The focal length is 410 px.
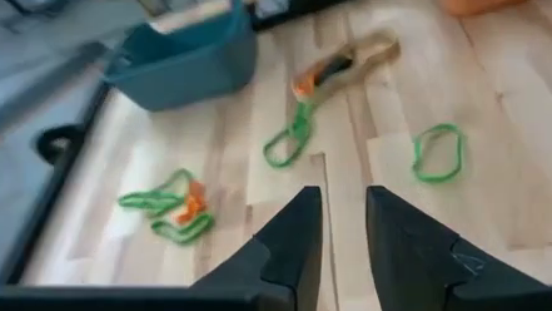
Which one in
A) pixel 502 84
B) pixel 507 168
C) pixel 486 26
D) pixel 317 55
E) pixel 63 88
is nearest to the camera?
pixel 507 168

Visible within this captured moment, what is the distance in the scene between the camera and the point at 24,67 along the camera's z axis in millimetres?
3487

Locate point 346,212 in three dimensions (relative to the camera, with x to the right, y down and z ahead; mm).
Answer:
(64, 51, 364)

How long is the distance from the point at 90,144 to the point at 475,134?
516 millimetres

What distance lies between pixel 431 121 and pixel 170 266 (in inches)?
11.48

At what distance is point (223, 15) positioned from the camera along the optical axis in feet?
1.99

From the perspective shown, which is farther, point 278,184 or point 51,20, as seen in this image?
point 51,20

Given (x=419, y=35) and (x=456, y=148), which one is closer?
(x=456, y=148)

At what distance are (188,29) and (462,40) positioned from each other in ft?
1.32

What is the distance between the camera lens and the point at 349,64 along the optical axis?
48.4cm

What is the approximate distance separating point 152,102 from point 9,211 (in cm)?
203.3

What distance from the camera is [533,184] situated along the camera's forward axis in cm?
30.8

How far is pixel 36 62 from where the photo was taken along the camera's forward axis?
11.373ft

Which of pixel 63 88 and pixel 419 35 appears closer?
pixel 419 35

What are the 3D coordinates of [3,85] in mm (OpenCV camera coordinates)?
(-2186, -565, 3388)

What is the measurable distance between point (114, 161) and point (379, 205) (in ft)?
1.73

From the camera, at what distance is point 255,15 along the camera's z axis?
0.63m

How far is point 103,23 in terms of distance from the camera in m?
3.47

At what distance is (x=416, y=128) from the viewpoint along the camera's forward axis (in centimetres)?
39.1

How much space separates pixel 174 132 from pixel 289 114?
166 millimetres

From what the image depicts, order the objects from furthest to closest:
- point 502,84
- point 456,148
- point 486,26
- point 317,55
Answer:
point 317,55
point 486,26
point 502,84
point 456,148

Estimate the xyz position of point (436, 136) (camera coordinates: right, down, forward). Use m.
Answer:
(0.153, -0.018, 0.374)

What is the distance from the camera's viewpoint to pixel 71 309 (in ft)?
0.12
